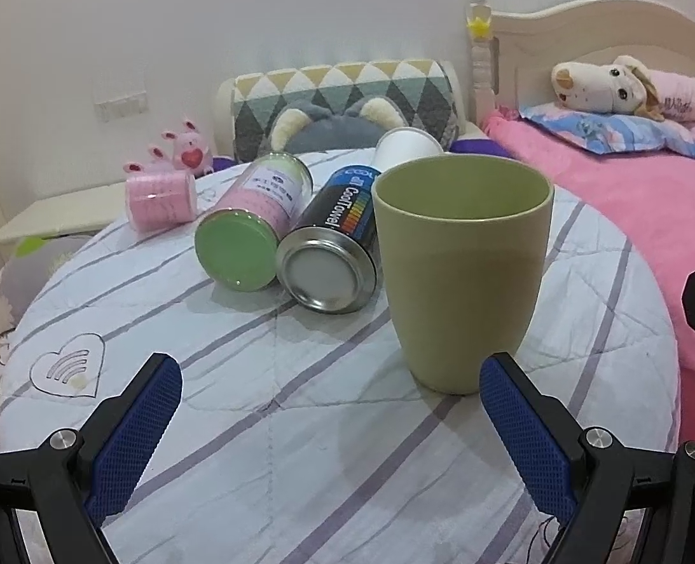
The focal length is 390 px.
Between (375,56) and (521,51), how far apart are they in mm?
505

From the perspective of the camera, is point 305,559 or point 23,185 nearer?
point 305,559

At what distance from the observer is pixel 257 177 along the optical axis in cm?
29.0

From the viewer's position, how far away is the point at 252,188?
272mm

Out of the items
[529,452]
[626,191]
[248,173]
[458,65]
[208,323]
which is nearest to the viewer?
[529,452]

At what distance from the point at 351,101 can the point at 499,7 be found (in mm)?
633

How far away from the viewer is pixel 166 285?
0.937 feet

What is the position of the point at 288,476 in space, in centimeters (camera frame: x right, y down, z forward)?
(-2.5, 8.5, 15.5)

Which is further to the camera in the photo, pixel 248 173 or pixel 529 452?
pixel 248 173

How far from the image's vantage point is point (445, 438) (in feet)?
0.545

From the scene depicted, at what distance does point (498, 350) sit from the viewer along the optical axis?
6.49 inches

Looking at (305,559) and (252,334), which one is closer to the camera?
(305,559)

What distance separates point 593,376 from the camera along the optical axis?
0.575 ft

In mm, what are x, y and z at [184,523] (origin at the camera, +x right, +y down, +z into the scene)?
(-66, 104, 132)

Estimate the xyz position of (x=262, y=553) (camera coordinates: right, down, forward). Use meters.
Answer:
(-0.031, 0.107, 0.124)

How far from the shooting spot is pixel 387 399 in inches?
7.45

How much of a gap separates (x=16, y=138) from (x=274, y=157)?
169.9cm

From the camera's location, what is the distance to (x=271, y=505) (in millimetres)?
143

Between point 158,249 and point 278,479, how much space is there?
0.260 metres

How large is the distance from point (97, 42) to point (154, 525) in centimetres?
153.4

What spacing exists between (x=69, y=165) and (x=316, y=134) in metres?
1.140

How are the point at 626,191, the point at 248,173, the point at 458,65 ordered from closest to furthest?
the point at 248,173, the point at 626,191, the point at 458,65

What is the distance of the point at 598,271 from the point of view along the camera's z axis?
0.250 meters
